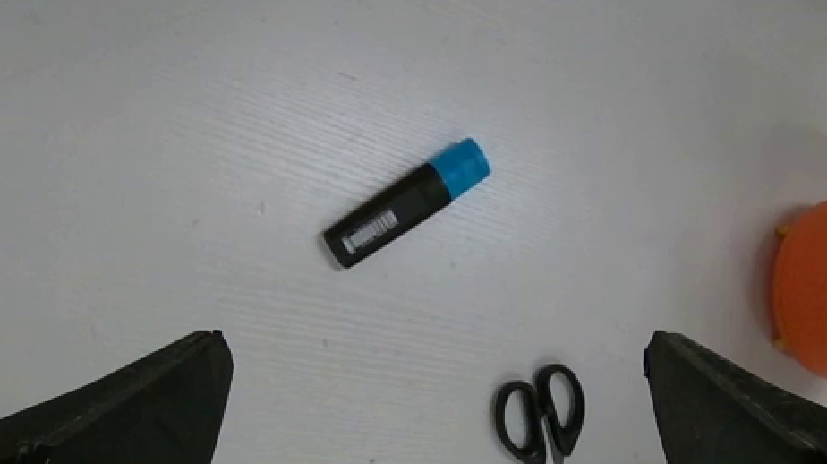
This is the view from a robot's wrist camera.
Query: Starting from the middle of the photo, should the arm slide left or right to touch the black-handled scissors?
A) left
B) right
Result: B
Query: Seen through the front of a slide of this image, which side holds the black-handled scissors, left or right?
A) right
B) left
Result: A
